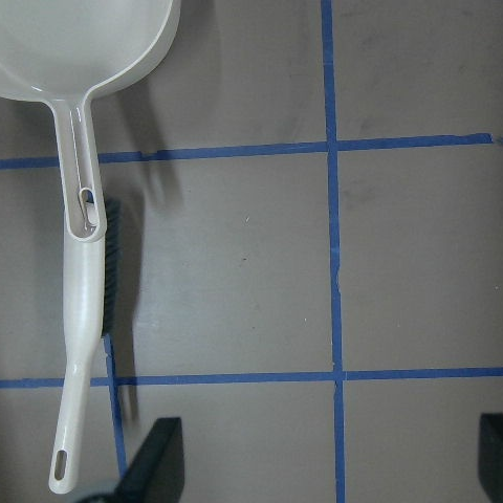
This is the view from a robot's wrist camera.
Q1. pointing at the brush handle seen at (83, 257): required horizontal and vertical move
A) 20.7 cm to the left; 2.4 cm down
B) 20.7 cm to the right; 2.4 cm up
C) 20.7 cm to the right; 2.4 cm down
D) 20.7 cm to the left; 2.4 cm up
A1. D)

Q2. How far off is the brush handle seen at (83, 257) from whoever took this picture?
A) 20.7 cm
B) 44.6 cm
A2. B)

